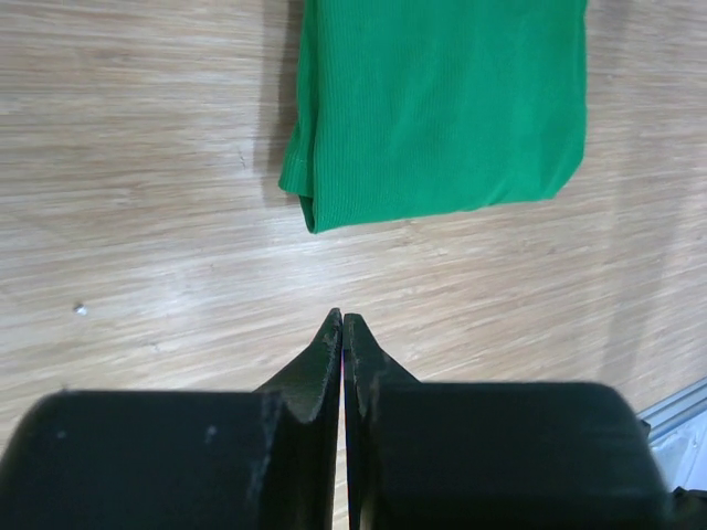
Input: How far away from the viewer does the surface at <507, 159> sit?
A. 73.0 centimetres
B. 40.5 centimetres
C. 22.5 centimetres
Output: C
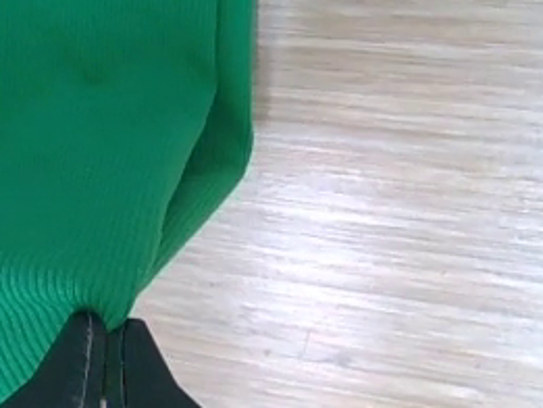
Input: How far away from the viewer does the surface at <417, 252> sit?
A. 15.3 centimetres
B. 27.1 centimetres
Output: B
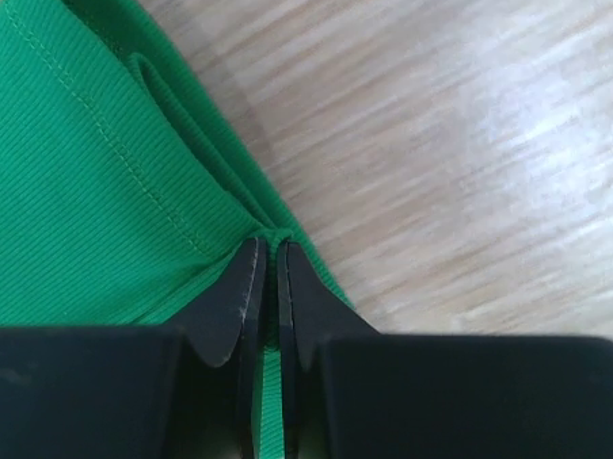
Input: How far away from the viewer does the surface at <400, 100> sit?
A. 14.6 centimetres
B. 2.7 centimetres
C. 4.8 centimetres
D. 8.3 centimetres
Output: A
